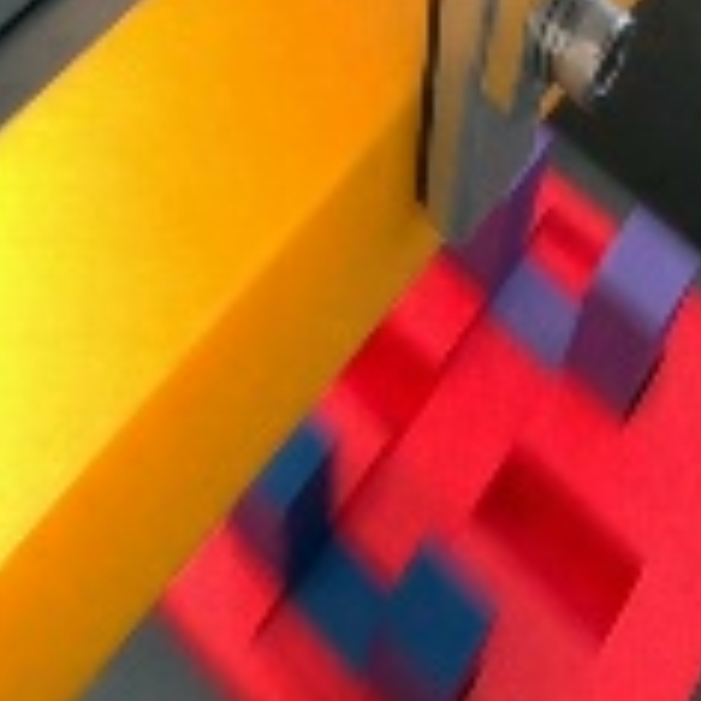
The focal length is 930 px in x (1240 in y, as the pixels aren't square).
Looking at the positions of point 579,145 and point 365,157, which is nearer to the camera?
point 365,157

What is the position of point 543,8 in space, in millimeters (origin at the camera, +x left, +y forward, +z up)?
(-23, 111, 31)

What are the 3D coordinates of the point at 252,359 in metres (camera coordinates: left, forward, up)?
(0.013, 0.127, -0.001)

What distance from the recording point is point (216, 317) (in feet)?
0.377

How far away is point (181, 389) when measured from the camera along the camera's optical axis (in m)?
0.115

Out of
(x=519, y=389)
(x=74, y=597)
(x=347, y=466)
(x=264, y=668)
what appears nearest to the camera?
(x=74, y=597)

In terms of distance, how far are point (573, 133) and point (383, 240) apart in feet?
1.290

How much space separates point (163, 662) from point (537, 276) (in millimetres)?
213

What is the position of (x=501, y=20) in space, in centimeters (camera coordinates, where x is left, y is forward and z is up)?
(-1.9, 11.5, 3.1)

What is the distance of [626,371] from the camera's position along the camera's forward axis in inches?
14.76

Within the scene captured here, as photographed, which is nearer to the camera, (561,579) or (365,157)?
(365,157)

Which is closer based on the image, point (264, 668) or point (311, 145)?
point (311, 145)

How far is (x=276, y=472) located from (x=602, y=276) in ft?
0.451

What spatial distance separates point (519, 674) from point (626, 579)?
0.064 metres

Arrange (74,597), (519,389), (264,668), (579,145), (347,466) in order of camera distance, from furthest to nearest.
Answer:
(579,145) > (519,389) > (347,466) > (264,668) > (74,597)

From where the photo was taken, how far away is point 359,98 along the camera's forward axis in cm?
13.0

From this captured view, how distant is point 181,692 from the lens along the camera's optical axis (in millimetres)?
403

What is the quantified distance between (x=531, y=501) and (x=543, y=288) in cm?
7.4

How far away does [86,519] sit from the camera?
11.0cm

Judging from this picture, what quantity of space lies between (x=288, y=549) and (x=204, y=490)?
0.214m

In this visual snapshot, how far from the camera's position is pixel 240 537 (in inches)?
14.32

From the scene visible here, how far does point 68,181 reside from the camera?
12.0cm

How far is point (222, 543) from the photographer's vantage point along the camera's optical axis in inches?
14.59
